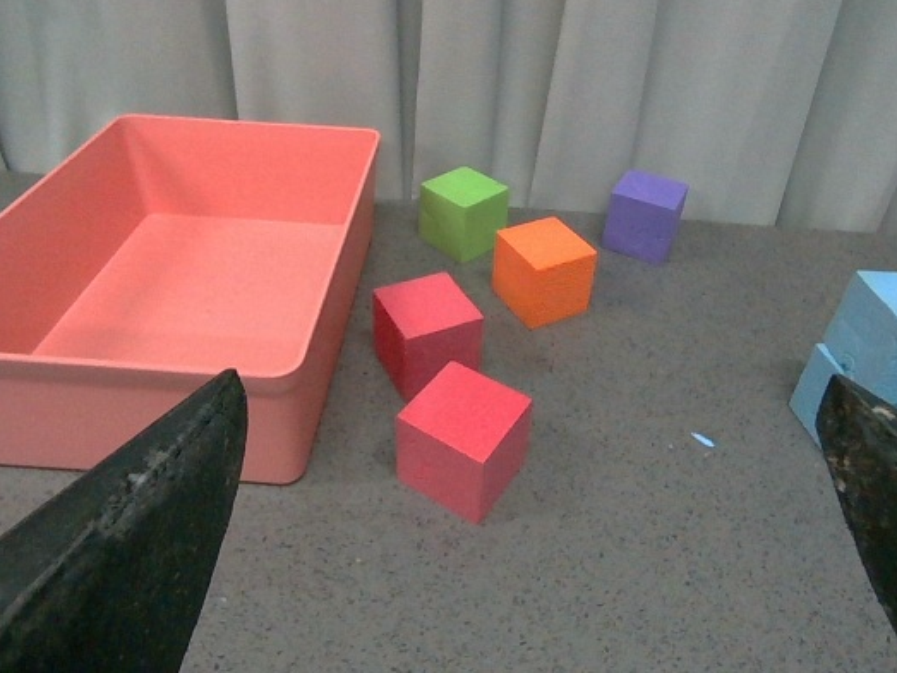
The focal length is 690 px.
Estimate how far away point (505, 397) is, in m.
0.41
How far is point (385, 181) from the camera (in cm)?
73.0
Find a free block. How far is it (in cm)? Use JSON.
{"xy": [462, 431], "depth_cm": 38.9}
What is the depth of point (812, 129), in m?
0.69
